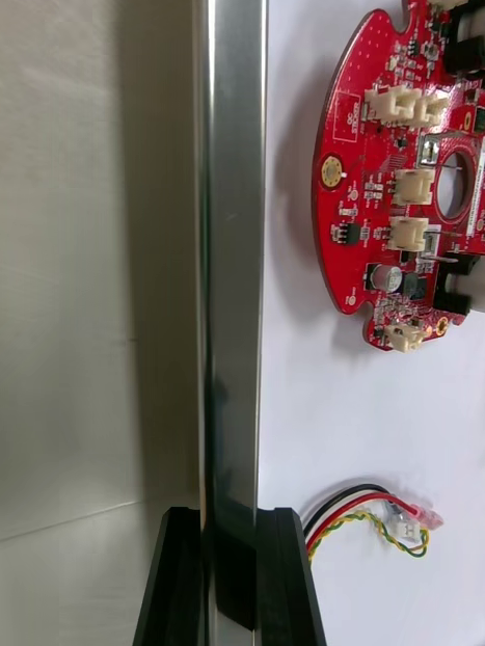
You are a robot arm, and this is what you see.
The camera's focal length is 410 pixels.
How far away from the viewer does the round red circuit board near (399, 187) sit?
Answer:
11.5 centimeters, roughly.
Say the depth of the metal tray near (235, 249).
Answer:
I'd say 7.1 centimeters.
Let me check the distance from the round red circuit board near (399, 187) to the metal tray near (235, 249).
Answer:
Roughly 6.8 centimeters.
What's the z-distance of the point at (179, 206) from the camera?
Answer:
Somewhere near 9.4 centimeters.
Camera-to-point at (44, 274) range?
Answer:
Around 8.5 centimeters.
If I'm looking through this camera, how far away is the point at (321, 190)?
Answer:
10.4 centimeters, roughly.
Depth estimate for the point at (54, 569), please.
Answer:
It's roughly 10.4 centimeters from the lens.
